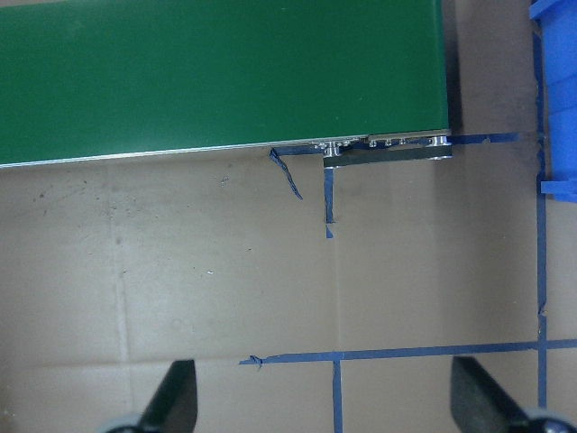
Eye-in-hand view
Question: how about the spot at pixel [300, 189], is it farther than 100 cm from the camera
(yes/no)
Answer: no

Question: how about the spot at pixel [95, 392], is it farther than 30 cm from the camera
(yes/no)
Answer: yes

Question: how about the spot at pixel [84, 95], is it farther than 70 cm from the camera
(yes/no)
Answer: no

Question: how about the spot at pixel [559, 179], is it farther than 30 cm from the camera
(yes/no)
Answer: yes

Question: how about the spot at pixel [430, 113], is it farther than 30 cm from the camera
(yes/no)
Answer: yes

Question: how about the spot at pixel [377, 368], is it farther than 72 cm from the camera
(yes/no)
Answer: no

